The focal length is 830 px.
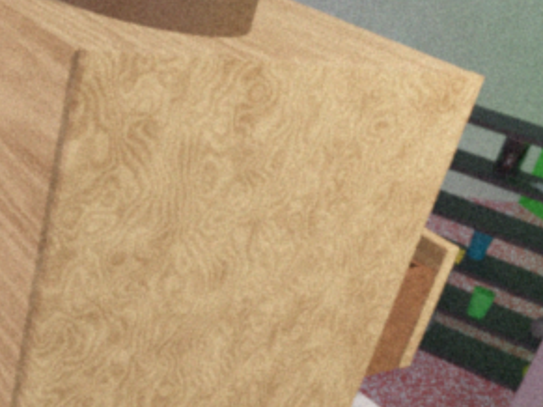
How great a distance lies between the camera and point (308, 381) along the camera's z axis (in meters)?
0.51

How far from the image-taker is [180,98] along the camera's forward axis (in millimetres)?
349

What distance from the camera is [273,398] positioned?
496 millimetres

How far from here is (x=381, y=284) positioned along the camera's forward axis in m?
0.51

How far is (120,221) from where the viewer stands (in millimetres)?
357

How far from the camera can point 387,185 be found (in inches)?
18.52
